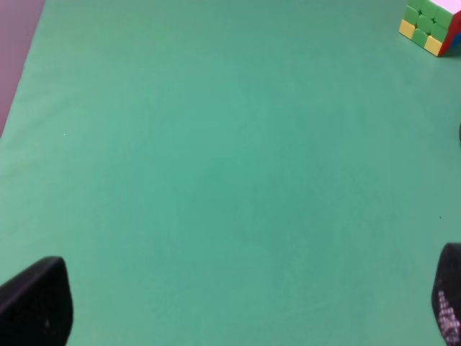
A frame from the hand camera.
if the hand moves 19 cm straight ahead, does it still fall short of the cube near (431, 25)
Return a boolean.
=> true
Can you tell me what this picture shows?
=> A mostly bare green surface is seen from above, with a colorful puzzle cube partly in view at the top right corner and dark gripper fingers at the lower edges.
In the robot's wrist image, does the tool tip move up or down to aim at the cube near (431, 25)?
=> up
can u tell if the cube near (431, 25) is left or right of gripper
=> right
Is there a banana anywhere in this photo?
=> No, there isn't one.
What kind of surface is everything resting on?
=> It is a plain, flat green surface with a few small specks and marks.
